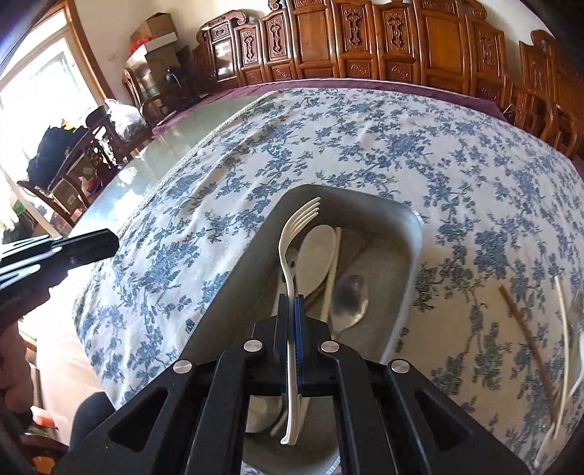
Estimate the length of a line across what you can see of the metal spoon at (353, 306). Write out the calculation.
True span ≈ 3.1 cm
Endpoints: (330, 306), (367, 307)
Span in pixels = √((367 - 330)² + (307 - 306)²) = 37 px
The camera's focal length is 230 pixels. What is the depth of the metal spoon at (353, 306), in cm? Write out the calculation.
Depth = focal length · true span / span in pixels = 230 · 3.1 / 37 = 19.3 cm
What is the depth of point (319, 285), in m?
0.19
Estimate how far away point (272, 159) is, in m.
0.33
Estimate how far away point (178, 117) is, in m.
1.13
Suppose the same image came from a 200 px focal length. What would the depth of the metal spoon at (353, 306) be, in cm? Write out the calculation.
Depth = focal length · true span / span in pixels = 200 · 3.1 / 37 = 16.8 cm
